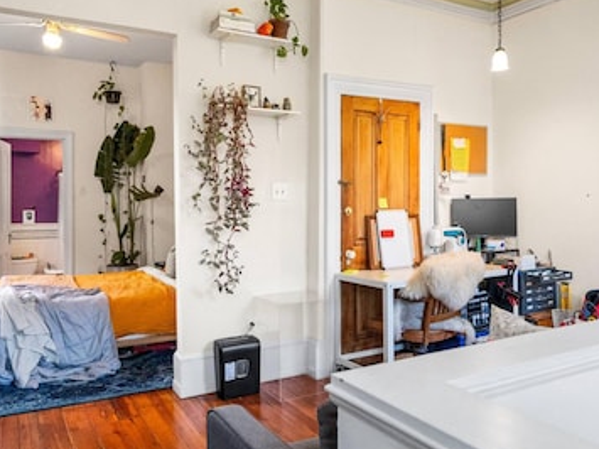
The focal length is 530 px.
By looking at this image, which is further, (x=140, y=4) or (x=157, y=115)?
(x=157, y=115)

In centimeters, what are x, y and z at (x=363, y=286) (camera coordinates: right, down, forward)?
(47, 44, 381)

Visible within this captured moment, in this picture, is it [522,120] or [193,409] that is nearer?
[193,409]

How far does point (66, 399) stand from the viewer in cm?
337

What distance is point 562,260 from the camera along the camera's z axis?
404 cm

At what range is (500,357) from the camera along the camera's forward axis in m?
1.15

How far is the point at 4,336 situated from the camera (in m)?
3.56

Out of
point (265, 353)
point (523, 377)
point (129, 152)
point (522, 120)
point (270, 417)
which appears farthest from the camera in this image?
point (129, 152)

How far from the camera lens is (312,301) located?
377 centimetres

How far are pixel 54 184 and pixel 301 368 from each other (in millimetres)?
4431

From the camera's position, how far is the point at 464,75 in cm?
436

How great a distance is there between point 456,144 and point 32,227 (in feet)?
16.6

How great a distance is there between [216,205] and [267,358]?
3.66 ft

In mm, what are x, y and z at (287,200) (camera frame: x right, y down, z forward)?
(-81, -175, 3734)

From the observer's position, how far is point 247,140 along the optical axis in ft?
11.6

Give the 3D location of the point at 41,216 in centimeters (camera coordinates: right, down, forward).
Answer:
(-323, -10, 667)

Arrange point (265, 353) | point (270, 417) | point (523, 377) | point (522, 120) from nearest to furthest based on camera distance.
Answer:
point (523, 377)
point (270, 417)
point (265, 353)
point (522, 120)

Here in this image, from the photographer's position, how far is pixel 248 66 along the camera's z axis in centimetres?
353

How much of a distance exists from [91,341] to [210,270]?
3.72 feet

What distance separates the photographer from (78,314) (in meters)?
3.82

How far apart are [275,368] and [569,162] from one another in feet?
8.76

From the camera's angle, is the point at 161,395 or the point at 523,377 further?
the point at 161,395

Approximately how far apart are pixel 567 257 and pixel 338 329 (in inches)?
73.4
